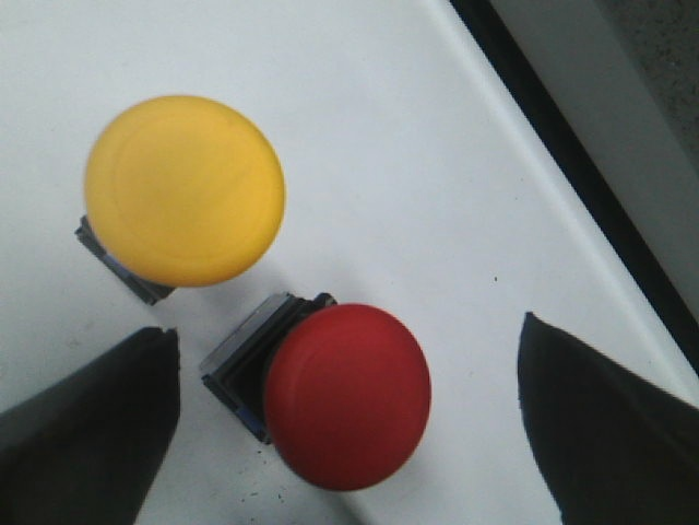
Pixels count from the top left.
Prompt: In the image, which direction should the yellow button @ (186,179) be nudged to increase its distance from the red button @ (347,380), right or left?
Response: left

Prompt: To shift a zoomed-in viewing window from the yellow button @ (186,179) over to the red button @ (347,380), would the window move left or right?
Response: right

